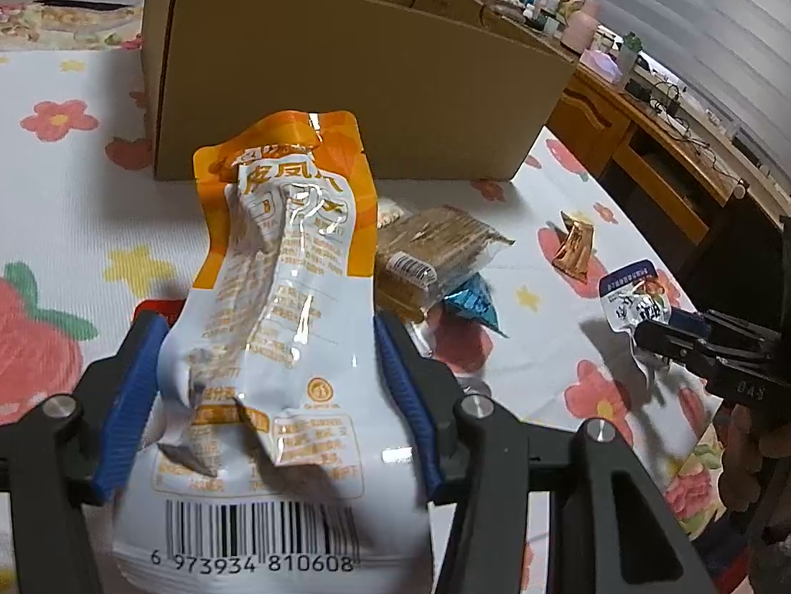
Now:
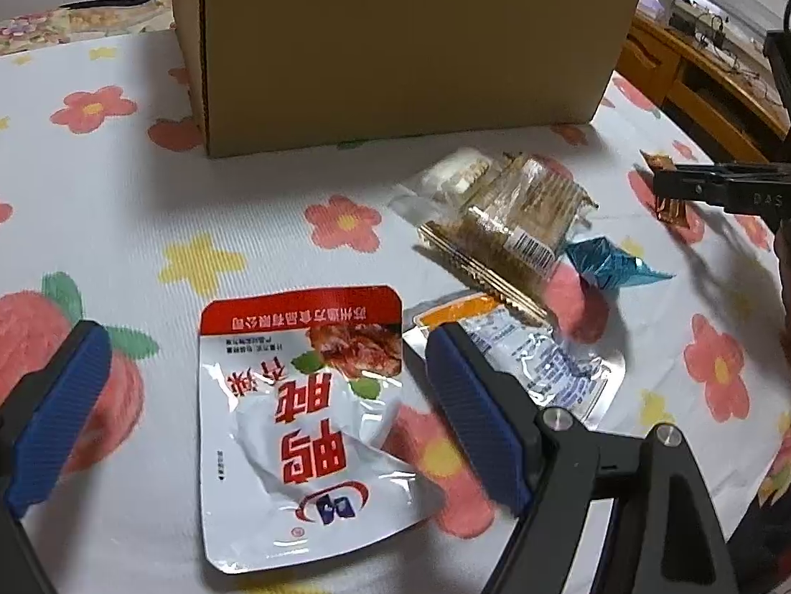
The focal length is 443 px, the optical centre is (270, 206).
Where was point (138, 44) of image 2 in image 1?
[105, 62]
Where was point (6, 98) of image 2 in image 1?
out of view
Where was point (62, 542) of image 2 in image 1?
hidden
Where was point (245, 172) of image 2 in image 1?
[184, 195]
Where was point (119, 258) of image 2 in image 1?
[71, 256]
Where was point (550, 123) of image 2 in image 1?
[470, 178]
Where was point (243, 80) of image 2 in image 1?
[192, 116]
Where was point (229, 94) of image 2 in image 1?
[179, 127]
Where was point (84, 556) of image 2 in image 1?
hidden
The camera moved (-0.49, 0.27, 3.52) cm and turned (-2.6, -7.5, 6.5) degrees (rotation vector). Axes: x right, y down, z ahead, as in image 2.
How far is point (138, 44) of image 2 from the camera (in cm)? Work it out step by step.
Same point in image 1: (105, 62)
Lens distortion: too large to triangulate
Depth by eye ≈ 33.1 cm
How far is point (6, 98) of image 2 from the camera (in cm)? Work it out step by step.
Same point in image 1: out of view, so can't triangulate
Depth by eye ≈ 26.7 cm
